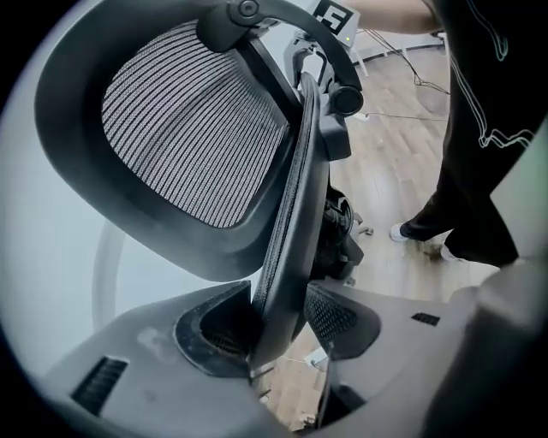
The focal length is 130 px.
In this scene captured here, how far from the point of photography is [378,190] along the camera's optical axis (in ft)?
2.86

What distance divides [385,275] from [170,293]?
1637 mm

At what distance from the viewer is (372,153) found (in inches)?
37.93

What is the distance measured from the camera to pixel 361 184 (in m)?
0.98

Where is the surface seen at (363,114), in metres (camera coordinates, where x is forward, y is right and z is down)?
(1.122, 1.054, -1.256)

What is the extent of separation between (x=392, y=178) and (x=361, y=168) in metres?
0.29

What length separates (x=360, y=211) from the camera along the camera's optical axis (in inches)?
36.86

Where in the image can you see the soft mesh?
(188, 119)

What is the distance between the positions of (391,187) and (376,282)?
720mm

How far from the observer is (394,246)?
0.69 meters

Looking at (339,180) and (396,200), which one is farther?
(339,180)

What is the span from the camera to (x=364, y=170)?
0.99 meters

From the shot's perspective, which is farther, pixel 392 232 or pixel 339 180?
pixel 339 180

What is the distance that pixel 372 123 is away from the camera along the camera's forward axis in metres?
1.02

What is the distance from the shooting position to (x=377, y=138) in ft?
3.15

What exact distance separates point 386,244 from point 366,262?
189 mm

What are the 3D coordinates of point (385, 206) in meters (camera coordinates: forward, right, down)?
(0.802, 0.829, -0.089)
